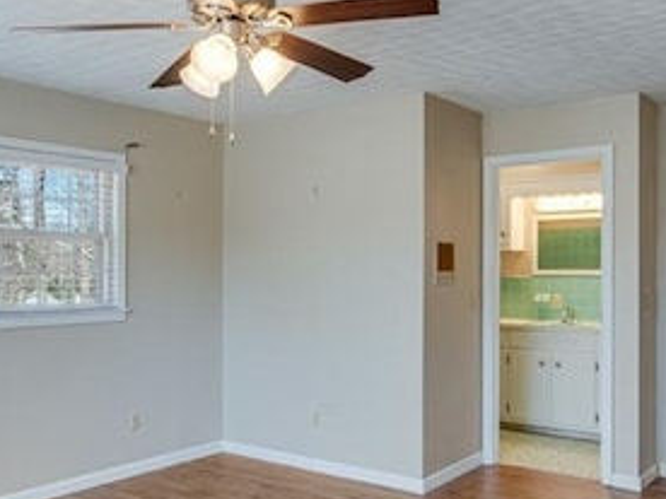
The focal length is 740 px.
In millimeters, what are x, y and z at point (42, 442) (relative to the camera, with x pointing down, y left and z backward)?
(1176, 1764, -4423)

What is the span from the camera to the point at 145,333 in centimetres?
508

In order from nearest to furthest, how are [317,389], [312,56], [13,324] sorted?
1. [312,56]
2. [13,324]
3. [317,389]

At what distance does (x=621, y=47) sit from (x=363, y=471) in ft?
9.68

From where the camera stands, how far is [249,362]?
549cm

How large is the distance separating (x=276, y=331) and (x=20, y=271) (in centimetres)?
178

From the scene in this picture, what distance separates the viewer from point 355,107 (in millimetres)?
4967

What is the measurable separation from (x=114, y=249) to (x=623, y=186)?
10.9ft

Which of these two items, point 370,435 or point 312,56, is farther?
point 370,435

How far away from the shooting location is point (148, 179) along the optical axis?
5.13 m

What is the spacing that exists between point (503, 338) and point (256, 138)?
8.80 feet

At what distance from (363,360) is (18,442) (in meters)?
2.17

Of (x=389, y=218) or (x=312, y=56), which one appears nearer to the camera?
(x=312, y=56)

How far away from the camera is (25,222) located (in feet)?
14.6

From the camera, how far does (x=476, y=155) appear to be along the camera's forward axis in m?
5.28

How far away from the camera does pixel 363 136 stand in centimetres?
494

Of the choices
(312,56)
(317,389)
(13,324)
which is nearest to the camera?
(312,56)

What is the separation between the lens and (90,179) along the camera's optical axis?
4816mm

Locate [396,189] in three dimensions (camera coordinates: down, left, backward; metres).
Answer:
(-0.37, -0.40, -4.75)

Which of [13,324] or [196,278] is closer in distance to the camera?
[13,324]

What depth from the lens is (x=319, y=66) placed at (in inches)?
106

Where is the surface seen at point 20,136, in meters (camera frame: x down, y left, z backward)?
(-0.65, 1.83, -4.38)

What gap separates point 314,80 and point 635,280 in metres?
2.34
